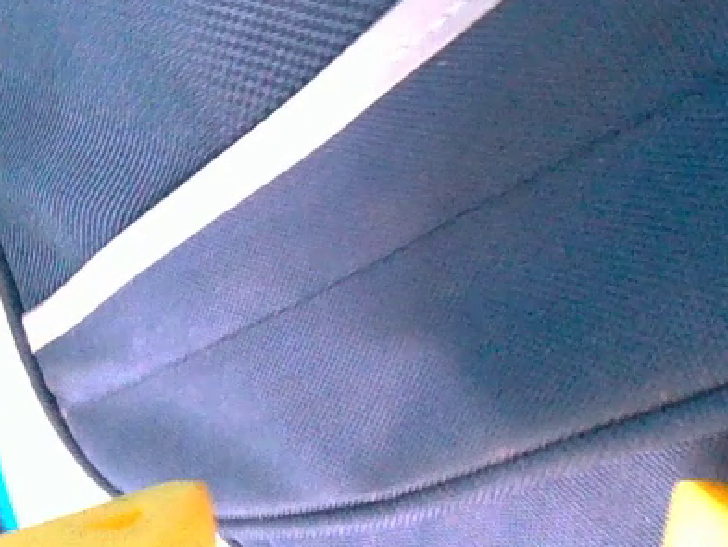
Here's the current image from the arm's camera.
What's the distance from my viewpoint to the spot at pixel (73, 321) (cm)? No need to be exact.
approximately 18 cm
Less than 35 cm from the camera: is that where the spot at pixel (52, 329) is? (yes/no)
yes
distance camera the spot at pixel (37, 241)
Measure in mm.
approximately 186 mm
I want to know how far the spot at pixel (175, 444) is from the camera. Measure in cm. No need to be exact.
approximately 16 cm
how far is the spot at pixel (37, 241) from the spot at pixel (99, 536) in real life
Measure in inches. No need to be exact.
approximately 5 in
